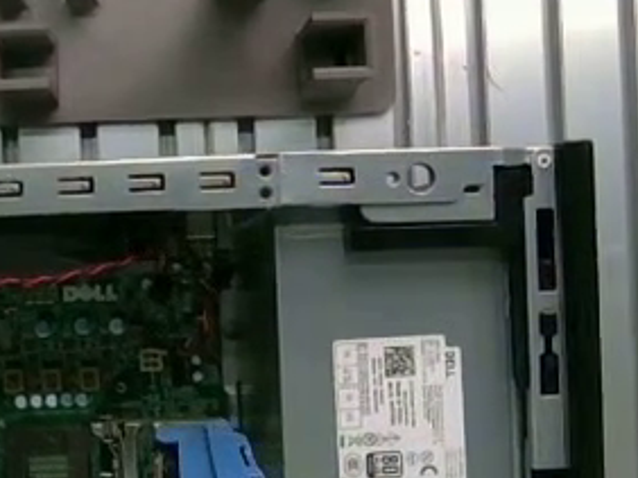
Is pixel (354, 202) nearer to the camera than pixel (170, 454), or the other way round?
pixel (170, 454)

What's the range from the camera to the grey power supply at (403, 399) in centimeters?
30.4

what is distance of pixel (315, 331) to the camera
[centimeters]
30.0

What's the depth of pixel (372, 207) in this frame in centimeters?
29.2

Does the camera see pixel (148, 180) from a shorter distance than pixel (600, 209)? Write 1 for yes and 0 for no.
1

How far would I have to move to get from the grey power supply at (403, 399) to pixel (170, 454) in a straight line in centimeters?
11.6

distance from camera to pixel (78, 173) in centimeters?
27.2

